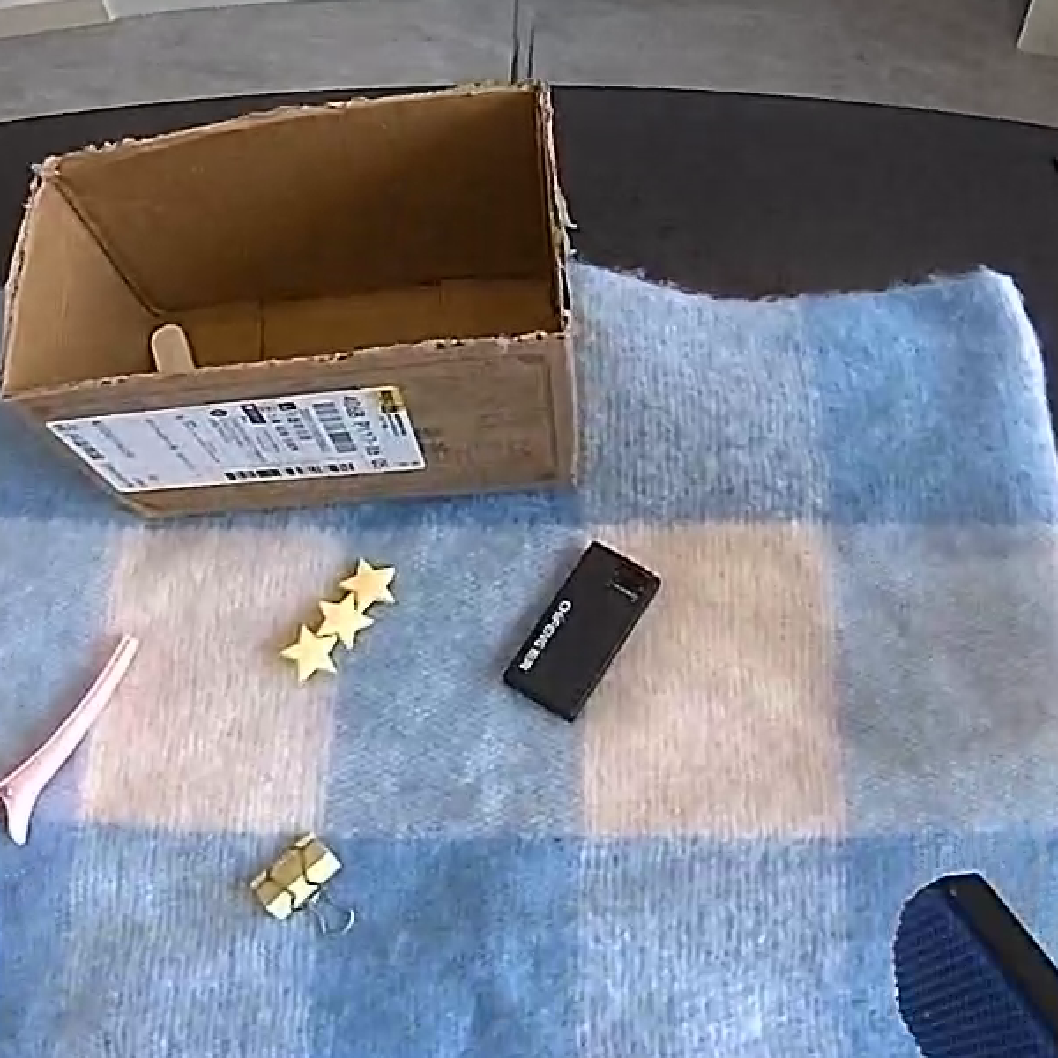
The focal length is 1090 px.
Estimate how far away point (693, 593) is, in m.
0.429
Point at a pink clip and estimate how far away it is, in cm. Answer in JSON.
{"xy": [48, 760], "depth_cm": 42.0}
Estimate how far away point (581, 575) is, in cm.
43.1
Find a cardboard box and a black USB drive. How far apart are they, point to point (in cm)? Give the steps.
Cardboard box: pixel (362, 290), depth ≈ 48.4 cm
Black USB drive: pixel (607, 593), depth ≈ 42.7 cm
Offset across the image ≈ 17.0 cm
Depth offset = 48.4 − 42.7 = 5.7 cm
Total distance = √(offset across the image² + depth offset²) = √(17.0² + 5.7²) = 17.9 cm
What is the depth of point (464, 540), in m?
0.447
